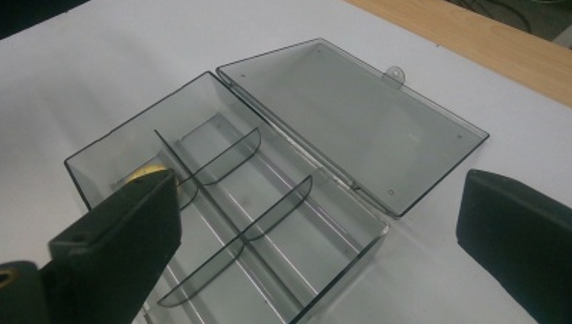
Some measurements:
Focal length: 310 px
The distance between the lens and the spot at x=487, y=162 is 23 centimetres.
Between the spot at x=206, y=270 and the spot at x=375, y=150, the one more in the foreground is the spot at x=206, y=270.
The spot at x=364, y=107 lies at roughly 27 centimetres from the camera.
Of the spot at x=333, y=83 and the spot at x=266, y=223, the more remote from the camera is the spot at x=333, y=83.
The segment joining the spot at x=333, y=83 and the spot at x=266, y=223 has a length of 15 centimetres.
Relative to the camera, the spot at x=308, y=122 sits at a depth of 27 centimetres.
